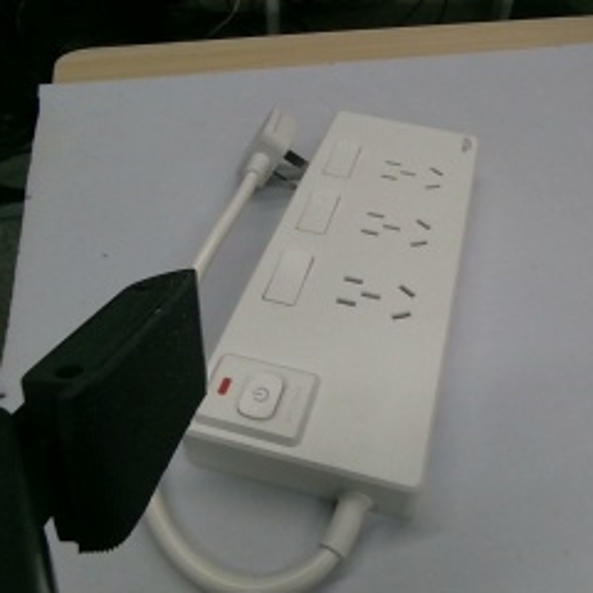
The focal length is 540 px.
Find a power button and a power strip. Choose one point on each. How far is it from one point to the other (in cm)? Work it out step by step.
Power button: at (263, 389), depth ≈ 18.8 cm
Power strip: at (317, 408), depth ≈ 18.7 cm
Offset in the image plane ≈ 2.0 cm
Depth offset = 18.8 − 18.7 = 0.1 cm
Distance = √(offset in the image plane² + depth offset²) = √(2.0² + 0.1²) = 2.0 cm
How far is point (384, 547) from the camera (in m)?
0.182
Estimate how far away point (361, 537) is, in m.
0.184
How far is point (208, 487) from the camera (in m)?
0.190
